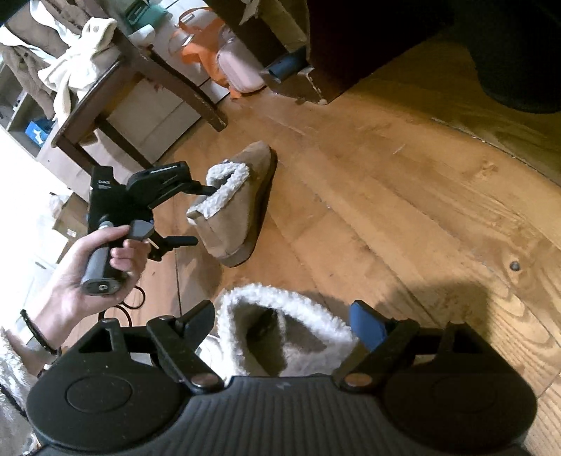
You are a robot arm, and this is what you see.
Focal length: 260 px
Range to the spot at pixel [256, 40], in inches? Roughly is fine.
The camera is 25 in from the spot at pixel [256, 40].
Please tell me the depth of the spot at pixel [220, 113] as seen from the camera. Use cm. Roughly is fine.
It's roughly 96 cm from the lens.
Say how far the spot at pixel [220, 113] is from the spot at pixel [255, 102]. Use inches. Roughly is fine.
I get 10 in.
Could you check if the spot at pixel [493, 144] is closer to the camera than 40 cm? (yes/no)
yes
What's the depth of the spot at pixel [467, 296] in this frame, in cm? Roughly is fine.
It's about 18 cm away.
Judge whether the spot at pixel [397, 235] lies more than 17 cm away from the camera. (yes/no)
yes
